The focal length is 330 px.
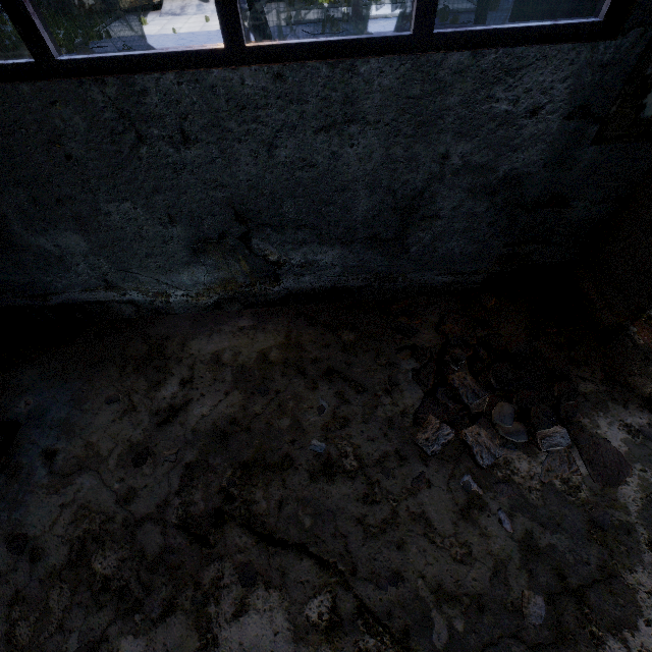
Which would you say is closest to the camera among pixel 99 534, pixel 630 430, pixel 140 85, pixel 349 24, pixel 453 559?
pixel 140 85

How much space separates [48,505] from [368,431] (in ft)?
10.1

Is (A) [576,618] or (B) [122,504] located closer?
(A) [576,618]

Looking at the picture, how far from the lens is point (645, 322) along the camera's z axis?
3.29 m

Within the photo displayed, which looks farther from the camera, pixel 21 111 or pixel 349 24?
pixel 349 24

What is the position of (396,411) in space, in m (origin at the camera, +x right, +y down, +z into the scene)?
(0.75, 0.90, 3.44)

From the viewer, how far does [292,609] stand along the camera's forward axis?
2510 mm

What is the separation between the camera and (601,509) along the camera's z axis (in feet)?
9.18

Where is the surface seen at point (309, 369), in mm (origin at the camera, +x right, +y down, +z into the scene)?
(-195, 503, 3787)

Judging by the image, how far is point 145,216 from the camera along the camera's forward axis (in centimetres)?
321

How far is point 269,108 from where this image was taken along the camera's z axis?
254cm

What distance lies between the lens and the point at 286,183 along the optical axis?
3.03m

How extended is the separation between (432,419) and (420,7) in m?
3.28

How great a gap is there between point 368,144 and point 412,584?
3614 mm

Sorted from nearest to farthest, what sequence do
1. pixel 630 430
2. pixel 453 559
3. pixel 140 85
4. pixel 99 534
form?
pixel 140 85
pixel 453 559
pixel 99 534
pixel 630 430

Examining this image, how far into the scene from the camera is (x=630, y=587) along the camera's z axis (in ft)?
8.21

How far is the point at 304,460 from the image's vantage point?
3172mm

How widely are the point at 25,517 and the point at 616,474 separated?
5408 mm

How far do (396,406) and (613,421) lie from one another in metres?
2.15

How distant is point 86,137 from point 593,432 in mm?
5276

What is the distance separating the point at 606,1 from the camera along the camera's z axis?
87.6 inches

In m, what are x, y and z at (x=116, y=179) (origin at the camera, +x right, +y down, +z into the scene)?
(-1.87, -1.31, 2.91)

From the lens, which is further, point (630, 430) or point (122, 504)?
point (630, 430)
